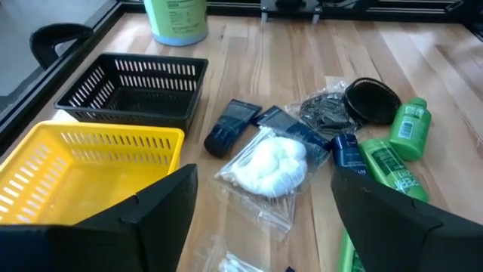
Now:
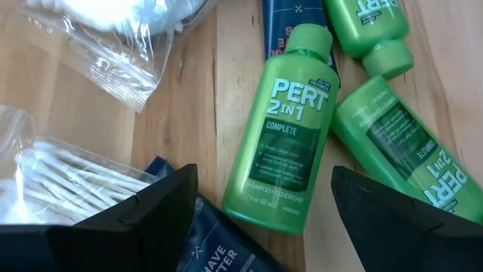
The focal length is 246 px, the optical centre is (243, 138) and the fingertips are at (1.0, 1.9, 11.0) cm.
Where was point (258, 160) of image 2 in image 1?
out of view
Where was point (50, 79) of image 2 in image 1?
[225, 217]
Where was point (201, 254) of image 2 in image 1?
out of view
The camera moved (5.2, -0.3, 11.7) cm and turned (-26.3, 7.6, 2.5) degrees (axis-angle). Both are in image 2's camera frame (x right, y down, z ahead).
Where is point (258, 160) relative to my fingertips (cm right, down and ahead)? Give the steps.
In image 1: out of view, so can't triangulate
Depth by eye ≈ 10.5 cm
Right of the camera = (x − centre x) × depth ÷ focal length = (258 − 243) × 10.5 ÷ 246 = 0.6 cm
Down from the camera = (y − centre y) × depth ÷ focal length = (160 − 138) × 10.5 ÷ 246 = 0.9 cm
Offset = (right, down, depth) − fingertips = (0.6, 0.9, 10.5) − (1.0, 1.9, 11.0) = (-0.4, -1.0, -0.5) cm
Between the fingers? maybe
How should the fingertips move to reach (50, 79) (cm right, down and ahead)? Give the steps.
In image 1: (225, 217)
Lens distortion: small
Without the rotation = (225, 217) rotated by (26.3, -7.6, -2.5) degrees = (193, 103)
Parallax in x = 193 − 50 = 143 px
Pixels from centre = 193 − 243 = -50 px
Depth = (focal length × move right − pixels from centre × move ahead) ÷ parallax = (246 × 5.2 − (-50) × 11.7) ÷ 143 = (1279.2 − (-585)) ÷ 143 = 1864.2 ÷ 143 = 13.0 cm
Right of the camera = (x − centre x) × depth ÷ focal length = (50 − 243) × 13.0 ÷ 246 = -10.2 cm
Down from the camera = (y − centre y) × depth ÷ focal length = (79 − 138) × 13.0 ÷ 246 = -3.1 cm
Offset = (right, down, depth) − fingertips = (-10.2, -3.1, 13.0) − (1.0, 1.9, 11.0) = (-11.2, -5.0, 2.0) cm
Between the fingers? no
